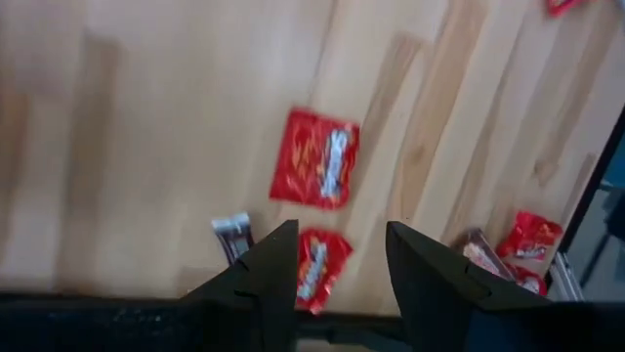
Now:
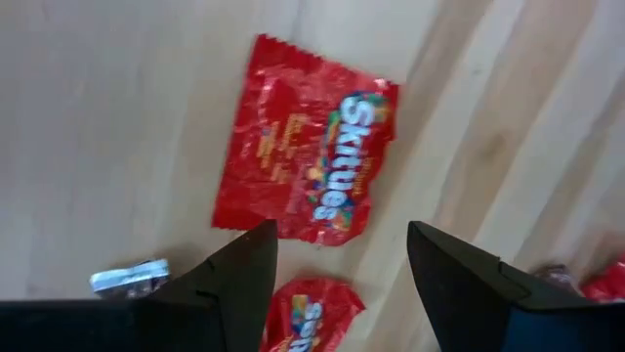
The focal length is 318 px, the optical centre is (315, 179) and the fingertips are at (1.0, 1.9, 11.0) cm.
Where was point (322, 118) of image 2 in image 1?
[322, 142]
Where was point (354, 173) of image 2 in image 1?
[340, 169]
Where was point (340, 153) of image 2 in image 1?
[332, 159]
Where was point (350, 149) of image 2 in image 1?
[337, 156]
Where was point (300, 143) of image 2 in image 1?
[312, 155]
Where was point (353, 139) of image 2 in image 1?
[338, 152]
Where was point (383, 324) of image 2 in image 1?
[365, 266]
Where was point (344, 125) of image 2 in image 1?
[333, 145]
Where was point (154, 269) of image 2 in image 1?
[242, 219]
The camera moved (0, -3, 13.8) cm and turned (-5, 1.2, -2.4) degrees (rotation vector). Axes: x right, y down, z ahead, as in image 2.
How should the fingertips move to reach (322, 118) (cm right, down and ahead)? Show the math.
Same point in image 1: (322, 142)
Lens distortion: small
Corrected for the turn = (322, 142) rotated by (5, -1.2, 2.4) degrees = (318, 114)
Parallax in x = 318 − 322 = -4 px, too small to triangulate
Estimated depth ≈ 13.2 cm
Right of the camera = (x − centre x) × depth / focal length = (322 − 315) × 13.2 / 318 = 0.3 cm
Down from the camera = (y − centre y) × depth / focal length = (118 − 179) × 13.2 / 318 = -2.5 cm
From the fingertips = (right, down, depth) − fingertips = (0.3, -2.5, 13.2) − (1.0, 1.9, 11.0) = (-0.7, -4.4, 2.2) cm
Is that point where the fingertips would close? no
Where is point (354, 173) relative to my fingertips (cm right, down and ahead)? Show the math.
Same point in image 1: (340, 169)
Lens distortion: small
Corrected for the turn = (340, 169) rotated by (5, -1.2, 2.4) degrees = (334, 142)
Parallax in y = 142 − 173 = -31 px
Pixels from centre = 142 − 179 = -37 px
Depth = (focal length × move down − pixels from centre × move ahead) / parallax = (318 × (-3) − (-37) × 13.8) / (-31) = (-954 − (-510.6)) / (-31) = -443.4 / (-31) = 14.3 cm
Right of the camera = (x − centre x) × depth / focal length = (354 − 315) × 14.3 / 318 = 1.8 cm
Down from the camera = (y − centre y) × depth / focal length = (173 − 179) × 14.3 / 318 = -0.3 cm
From the fingertips = (right, down, depth) − fingertips = (1.8, -0.3, 14.3) − (1.0, 1.9, 11.0) = (0.8, -2.2, 3.3) cm
Is that point where the fingertips would close? no
